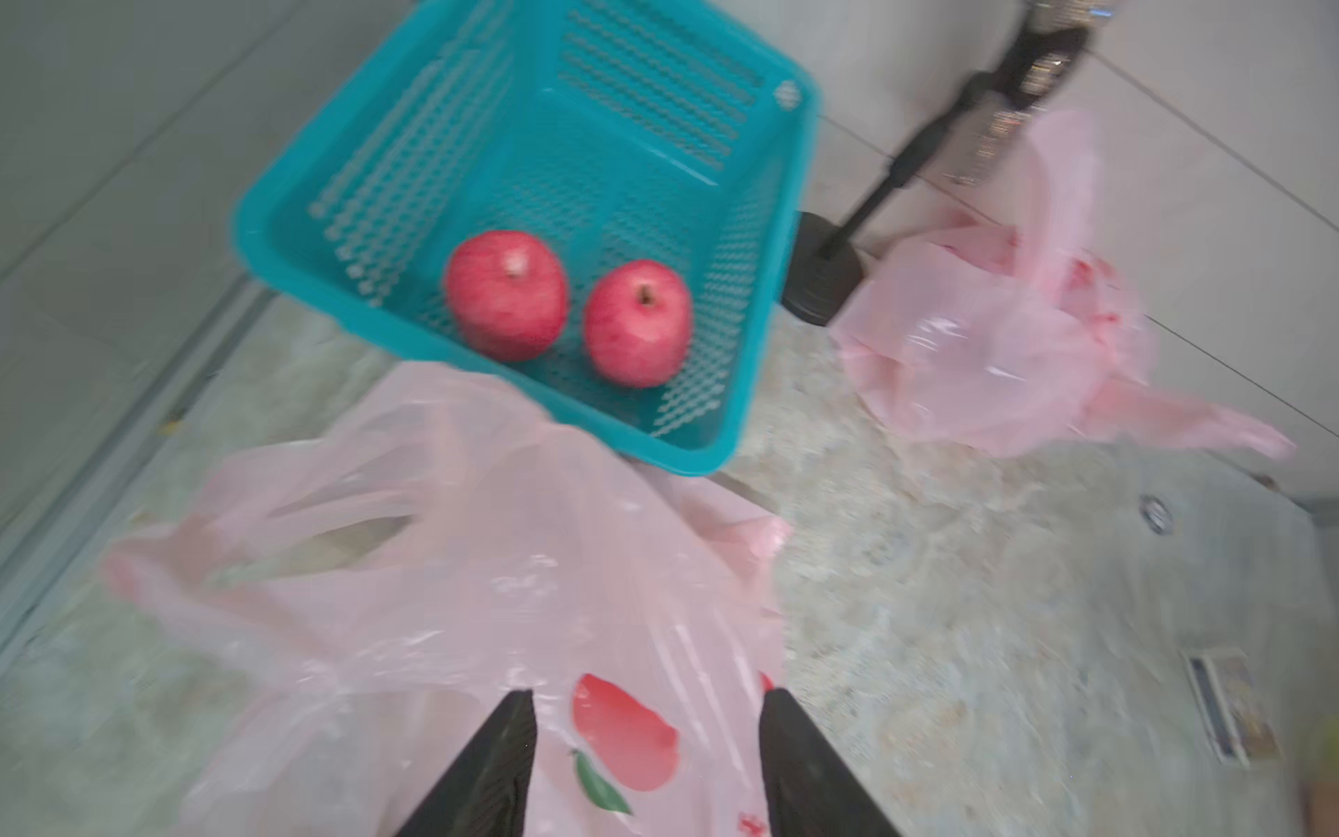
the red apple at (504,283) width (real)	70 mm
nearest to cam (the teal basket at (611,126)|the red apple at (504,283))	the red apple
